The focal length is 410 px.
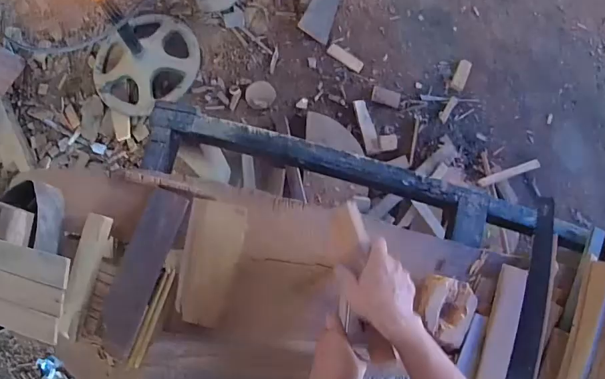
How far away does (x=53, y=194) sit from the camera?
0.579 metres

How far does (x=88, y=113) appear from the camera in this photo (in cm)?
131.2

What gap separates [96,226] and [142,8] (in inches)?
45.04

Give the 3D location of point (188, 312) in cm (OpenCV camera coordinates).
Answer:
(-17.1, 18.3, 58.4)

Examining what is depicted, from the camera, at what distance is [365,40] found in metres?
1.409

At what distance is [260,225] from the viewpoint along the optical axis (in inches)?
24.22

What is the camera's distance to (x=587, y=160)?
144.4 cm

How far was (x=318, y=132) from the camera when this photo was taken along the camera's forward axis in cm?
135.8

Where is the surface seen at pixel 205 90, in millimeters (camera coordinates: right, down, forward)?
(-322, -332, 1328)

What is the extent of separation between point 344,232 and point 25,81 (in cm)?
142.1

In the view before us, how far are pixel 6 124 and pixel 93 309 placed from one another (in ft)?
3.558

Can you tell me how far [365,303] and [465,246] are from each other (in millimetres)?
267

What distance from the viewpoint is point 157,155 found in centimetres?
64.9

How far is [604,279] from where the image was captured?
56.3cm

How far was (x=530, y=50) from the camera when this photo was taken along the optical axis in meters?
1.519

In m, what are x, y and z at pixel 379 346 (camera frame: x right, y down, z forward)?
(0.105, 0.210, 0.518)
